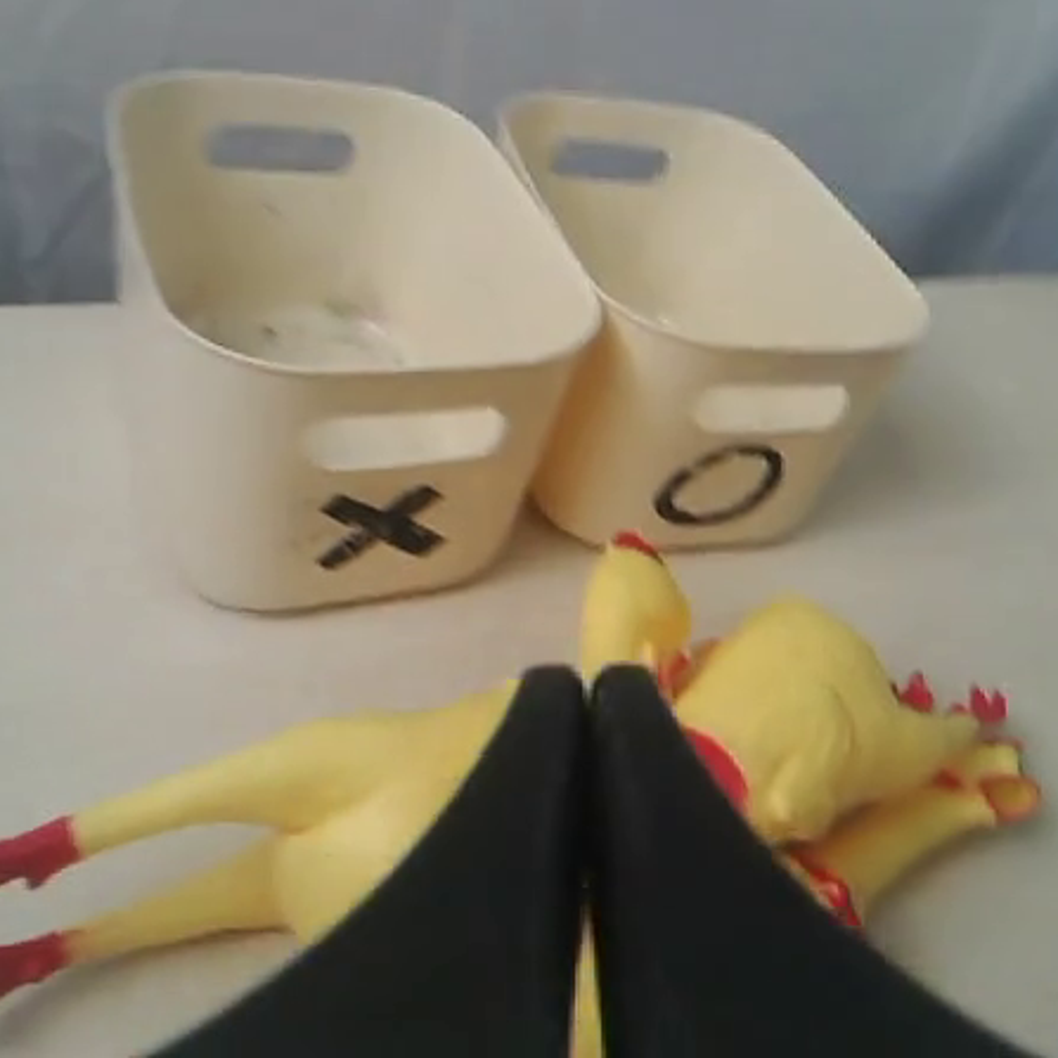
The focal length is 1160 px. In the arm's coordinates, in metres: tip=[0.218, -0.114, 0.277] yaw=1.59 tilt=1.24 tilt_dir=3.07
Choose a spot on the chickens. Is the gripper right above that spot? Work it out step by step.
Chickens: pixel (831, 706)
Spot straight below the gripper: below the image
Offset right in the image ≈ 0.137 m
Offset up in the image ≈ 0.167 m
Image right, in the arm's axes = (cos(yaw), sin(yaw)) = (cos(1.59), sin(1.59)) = (-0.019, 1.000)
Image up, in the arm's axes = (-sin(yaw), cos(yaw)) = (-1.000, -0.019)
Move = offset right * image right + offset up * image up = 0.137 * (-0.019, 1.000) + 0.167 * (-1.000, -0.019) = (-0.170, 0.134) m
Target = tip + move = (0.218, -0.114) + (-0.170, 0.134) = (0.048, 0.020) m
Length of the move = sqrt((-0.170)^2 + 0.134^2) = 0.216 m
Lined up (within 0.02 m)? 0.216 >= 0.02, so no
